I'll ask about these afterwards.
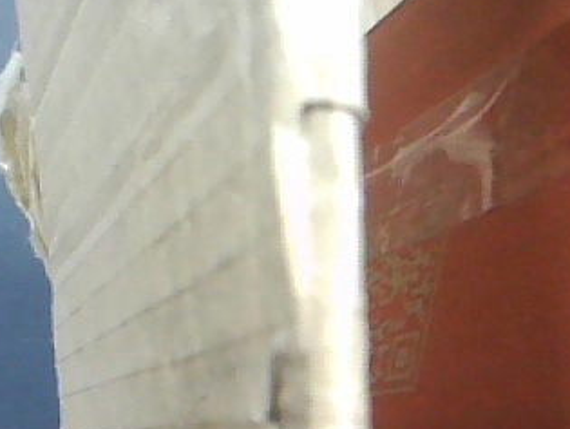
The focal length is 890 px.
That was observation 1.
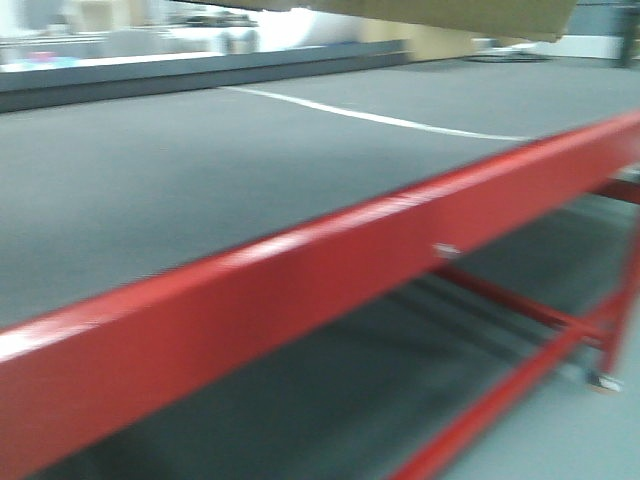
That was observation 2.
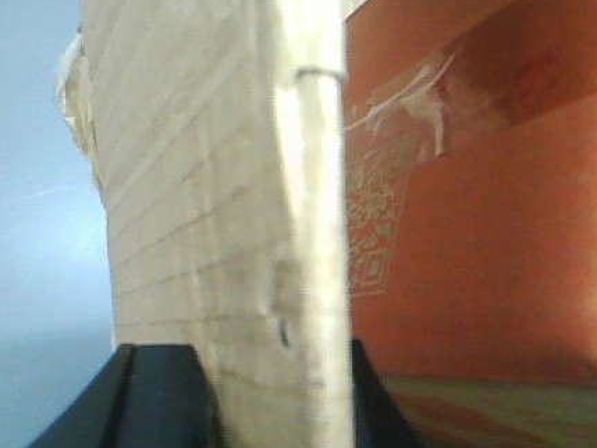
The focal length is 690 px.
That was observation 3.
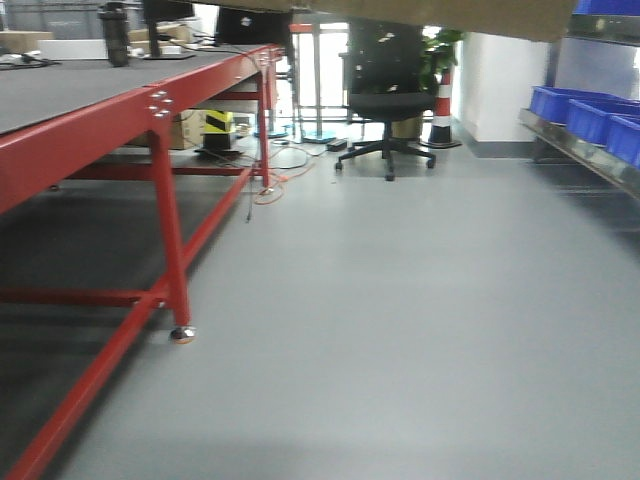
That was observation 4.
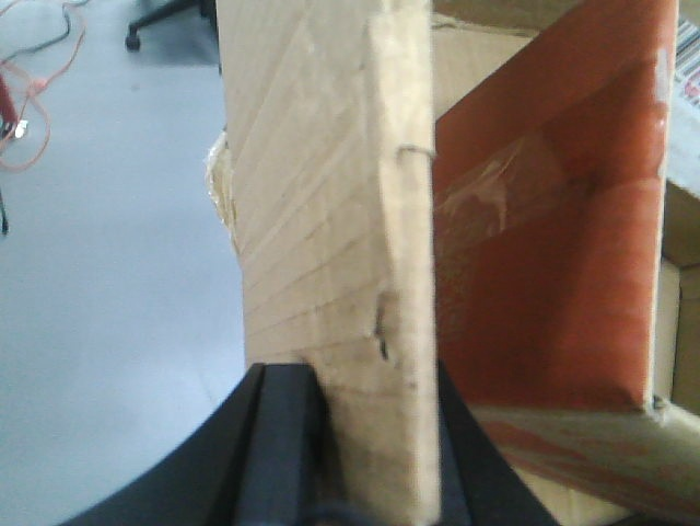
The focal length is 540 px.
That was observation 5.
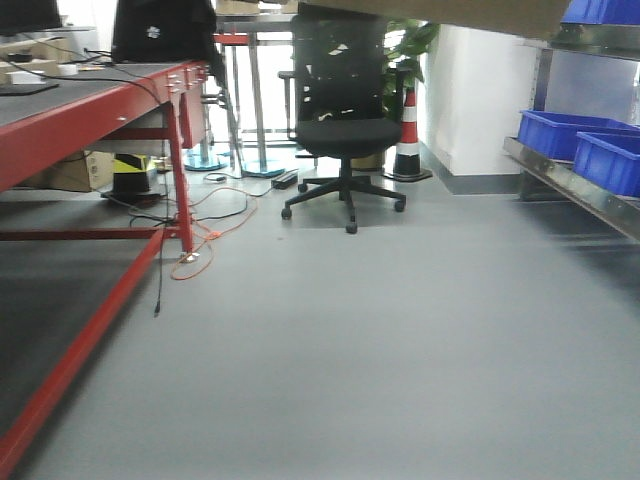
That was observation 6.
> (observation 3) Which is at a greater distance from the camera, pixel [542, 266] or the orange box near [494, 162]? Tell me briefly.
The orange box near [494, 162] lies farther out.
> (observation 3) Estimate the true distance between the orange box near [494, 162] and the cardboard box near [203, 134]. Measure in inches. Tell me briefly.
Close to 4.2 in.
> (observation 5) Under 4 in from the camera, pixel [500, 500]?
yes
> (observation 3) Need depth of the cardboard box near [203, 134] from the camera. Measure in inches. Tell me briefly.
4.1 in from the camera.
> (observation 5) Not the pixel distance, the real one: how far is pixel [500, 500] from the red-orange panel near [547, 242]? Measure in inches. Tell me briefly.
That's roughly 5.2 in.
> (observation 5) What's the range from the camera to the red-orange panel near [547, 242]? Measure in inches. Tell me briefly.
Roughly 7.2 in from the viewpoint.
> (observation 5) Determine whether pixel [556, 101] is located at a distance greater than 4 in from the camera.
yes
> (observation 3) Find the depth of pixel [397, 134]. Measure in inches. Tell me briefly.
It's 9.2 in away.
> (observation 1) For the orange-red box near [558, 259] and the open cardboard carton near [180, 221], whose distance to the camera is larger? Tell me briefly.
The orange-red box is the more distant one.
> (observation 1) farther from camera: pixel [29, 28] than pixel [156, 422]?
yes
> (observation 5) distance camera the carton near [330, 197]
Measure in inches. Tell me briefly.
Roughly 4.0 in from the viewpoint.
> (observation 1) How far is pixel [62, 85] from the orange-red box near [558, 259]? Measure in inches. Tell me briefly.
4.0 in
